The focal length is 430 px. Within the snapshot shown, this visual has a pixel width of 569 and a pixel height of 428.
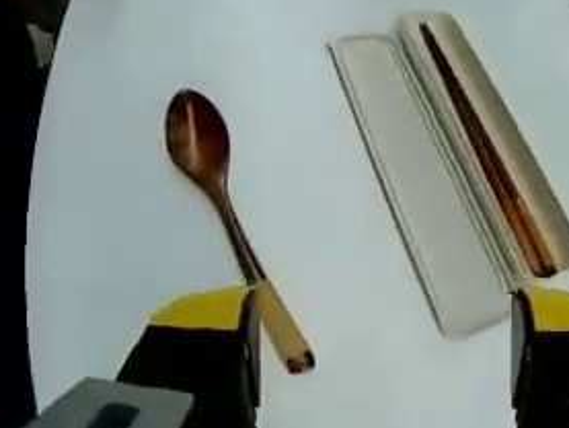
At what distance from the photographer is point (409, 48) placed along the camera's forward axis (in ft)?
1.041

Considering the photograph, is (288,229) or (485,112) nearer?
(288,229)

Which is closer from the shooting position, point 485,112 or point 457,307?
point 457,307

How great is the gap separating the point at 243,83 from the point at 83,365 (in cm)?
21.9

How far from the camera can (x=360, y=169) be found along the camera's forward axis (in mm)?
282

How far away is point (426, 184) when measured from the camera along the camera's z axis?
27.8 centimetres

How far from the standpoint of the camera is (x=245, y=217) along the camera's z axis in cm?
26.3

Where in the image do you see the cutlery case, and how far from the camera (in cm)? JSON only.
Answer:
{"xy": [452, 167], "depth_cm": 28.3}

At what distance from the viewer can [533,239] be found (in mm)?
248

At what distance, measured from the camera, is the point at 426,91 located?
0.305 meters

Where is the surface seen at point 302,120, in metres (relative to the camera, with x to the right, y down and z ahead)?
(0.012, -0.064, 0.294)

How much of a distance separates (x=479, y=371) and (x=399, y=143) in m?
0.163

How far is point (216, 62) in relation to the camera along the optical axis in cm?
30.9

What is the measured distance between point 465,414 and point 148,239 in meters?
0.207

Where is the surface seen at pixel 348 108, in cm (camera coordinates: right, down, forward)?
(4.5, -7.5, 30.1)

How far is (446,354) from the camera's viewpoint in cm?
23.5

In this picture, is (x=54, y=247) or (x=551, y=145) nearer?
(x=54, y=247)

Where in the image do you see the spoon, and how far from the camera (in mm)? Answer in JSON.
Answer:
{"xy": [226, 217], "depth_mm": 257}

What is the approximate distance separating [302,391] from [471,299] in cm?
11.4
